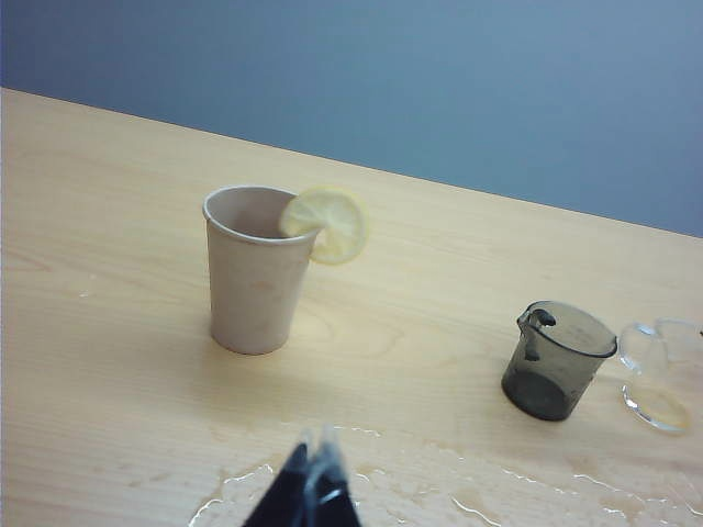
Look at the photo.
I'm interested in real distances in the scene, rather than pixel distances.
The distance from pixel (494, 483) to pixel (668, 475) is 12.4 centimetres.
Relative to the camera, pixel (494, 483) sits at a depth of 28.3 centimetres.
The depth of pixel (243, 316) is 31.1 centimetres.
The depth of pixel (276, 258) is 28.6 centimetres.
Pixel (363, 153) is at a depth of 71.2 centimetres.
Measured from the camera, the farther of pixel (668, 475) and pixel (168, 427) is pixel (668, 475).
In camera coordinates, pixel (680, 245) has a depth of 70.4 centimetres.
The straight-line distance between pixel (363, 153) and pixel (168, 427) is 51.9 centimetres.
